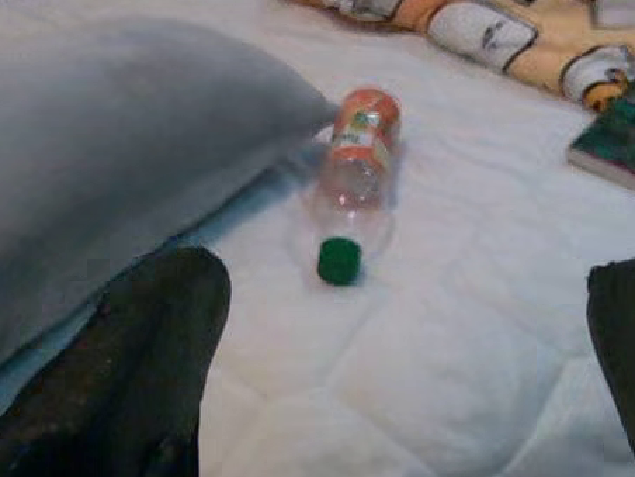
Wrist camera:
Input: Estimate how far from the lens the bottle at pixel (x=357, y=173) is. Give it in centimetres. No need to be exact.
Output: 43 centimetres.
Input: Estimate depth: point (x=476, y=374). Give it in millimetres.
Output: 340 millimetres.
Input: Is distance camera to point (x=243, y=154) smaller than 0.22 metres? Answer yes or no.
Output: No.
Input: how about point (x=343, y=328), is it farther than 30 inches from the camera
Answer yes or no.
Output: No.
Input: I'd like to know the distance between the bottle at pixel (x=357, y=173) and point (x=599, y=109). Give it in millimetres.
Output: 235 millimetres.
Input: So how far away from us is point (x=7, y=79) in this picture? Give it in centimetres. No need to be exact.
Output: 35 centimetres.
